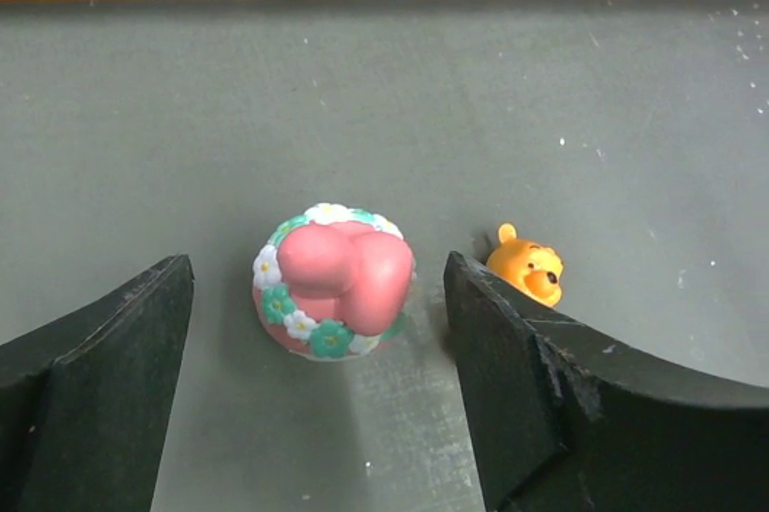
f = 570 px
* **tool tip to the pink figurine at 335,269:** 1.1 in.
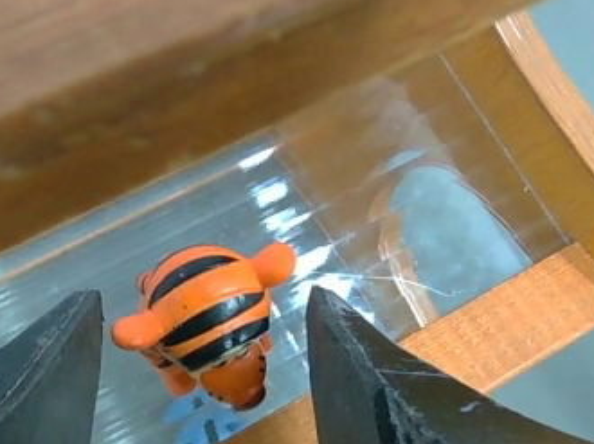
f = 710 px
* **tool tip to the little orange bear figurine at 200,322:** 1.1 in.
